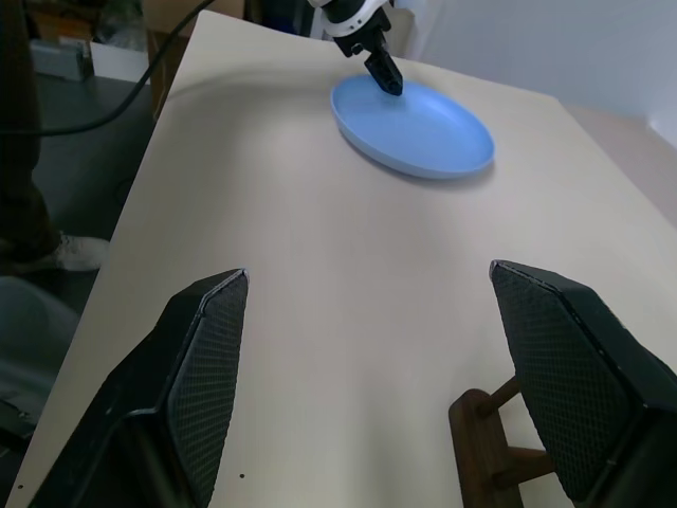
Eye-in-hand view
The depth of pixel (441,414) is 24.7 centimetres.
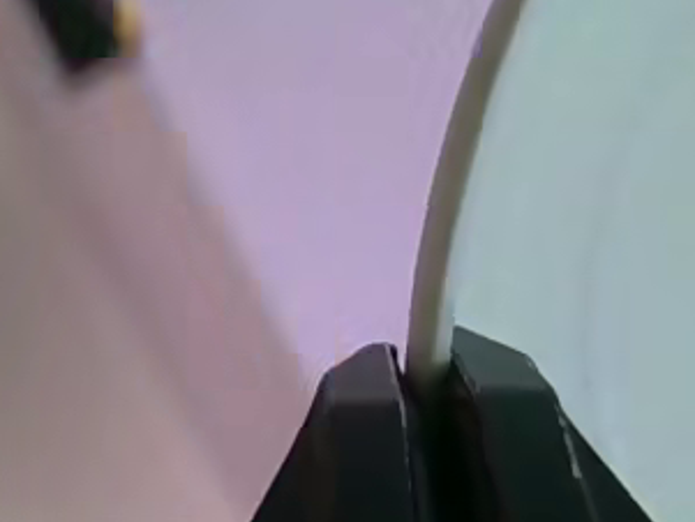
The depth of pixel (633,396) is 12.1 centimetres.
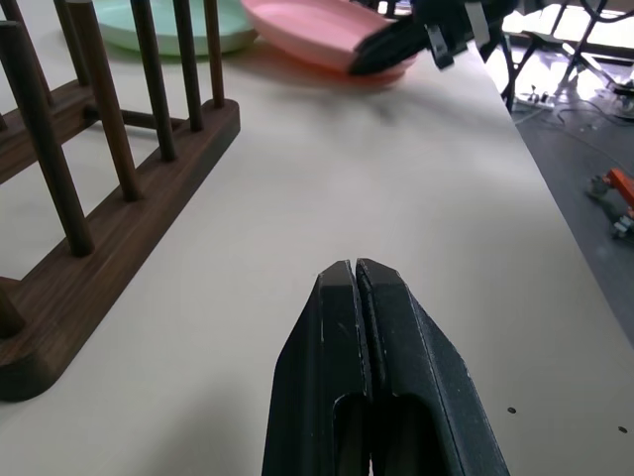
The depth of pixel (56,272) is 14.5 centimetres.
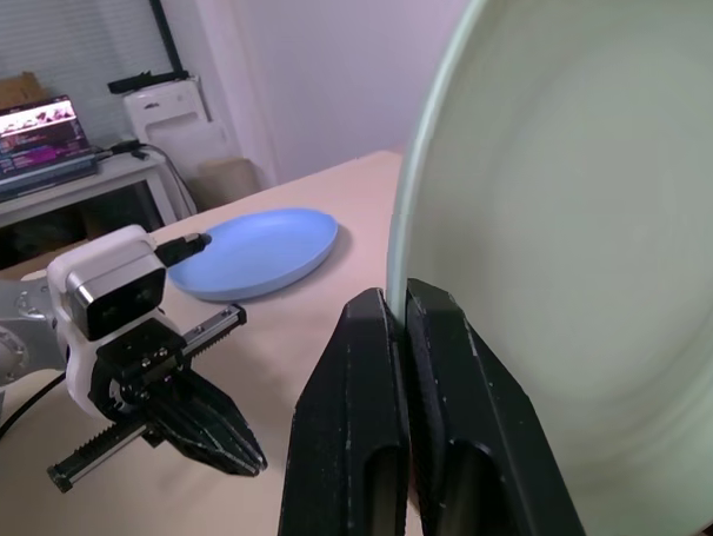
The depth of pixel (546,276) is 12.3 centimetres.
